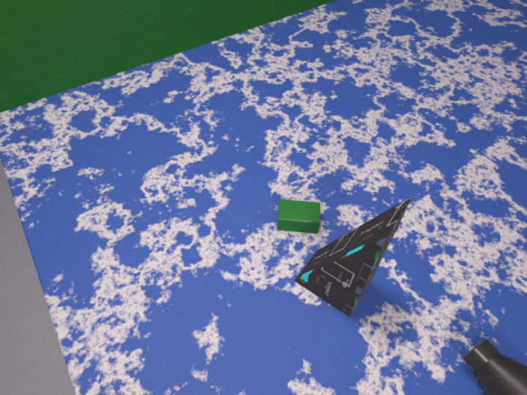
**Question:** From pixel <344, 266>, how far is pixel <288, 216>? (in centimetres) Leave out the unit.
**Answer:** 12.5

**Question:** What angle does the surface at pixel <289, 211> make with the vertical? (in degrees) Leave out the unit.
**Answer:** 90

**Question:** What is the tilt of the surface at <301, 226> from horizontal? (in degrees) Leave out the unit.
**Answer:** 90

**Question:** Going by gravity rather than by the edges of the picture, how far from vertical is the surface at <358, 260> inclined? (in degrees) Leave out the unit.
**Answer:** 0

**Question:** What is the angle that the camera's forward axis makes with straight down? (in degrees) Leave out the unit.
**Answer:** 38

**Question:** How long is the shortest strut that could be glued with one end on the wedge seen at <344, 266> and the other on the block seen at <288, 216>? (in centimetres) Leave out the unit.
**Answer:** 2.3

